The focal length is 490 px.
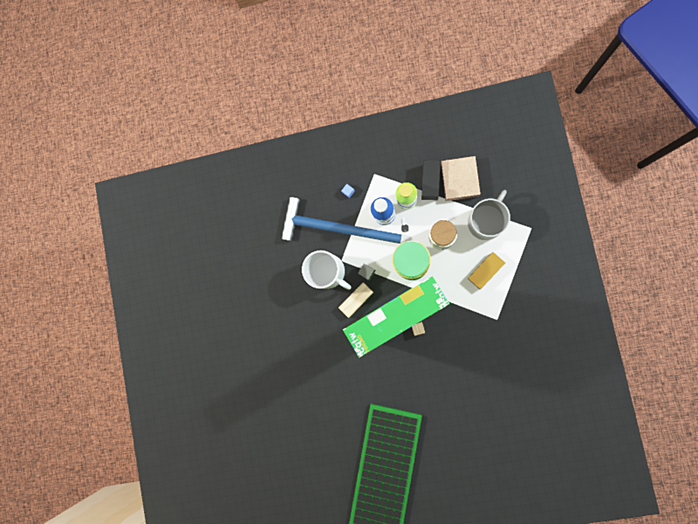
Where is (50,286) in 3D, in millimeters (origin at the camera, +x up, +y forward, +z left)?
(-109, 2235, 1356)

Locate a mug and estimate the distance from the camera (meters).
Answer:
[324, 271], 1.284 meters

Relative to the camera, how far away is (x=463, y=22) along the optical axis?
2049mm

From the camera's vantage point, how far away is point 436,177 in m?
1.216

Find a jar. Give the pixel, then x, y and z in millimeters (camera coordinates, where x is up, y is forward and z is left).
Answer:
(411, 260), at (3, 1120, -142)

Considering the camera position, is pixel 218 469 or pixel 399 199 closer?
pixel 399 199

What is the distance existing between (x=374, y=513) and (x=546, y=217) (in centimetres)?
84.3

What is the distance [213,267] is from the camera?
133.2 cm

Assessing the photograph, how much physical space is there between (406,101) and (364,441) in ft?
4.615

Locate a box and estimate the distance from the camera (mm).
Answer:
(396,316), 940 mm

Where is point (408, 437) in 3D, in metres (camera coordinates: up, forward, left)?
(-0.433, 1.212, -0.147)

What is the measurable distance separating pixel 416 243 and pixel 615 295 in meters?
1.177

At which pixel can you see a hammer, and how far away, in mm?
(331,226), 1267 mm

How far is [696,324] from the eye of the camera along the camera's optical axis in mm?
1847

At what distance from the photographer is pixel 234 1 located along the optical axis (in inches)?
86.68

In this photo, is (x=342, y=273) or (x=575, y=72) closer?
(x=342, y=273)

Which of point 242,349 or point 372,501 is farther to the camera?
point 242,349

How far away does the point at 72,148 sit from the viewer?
2.266 m

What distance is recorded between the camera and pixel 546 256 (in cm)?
121.2

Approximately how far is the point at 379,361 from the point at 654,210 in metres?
1.349

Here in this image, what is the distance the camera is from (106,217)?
1.386m
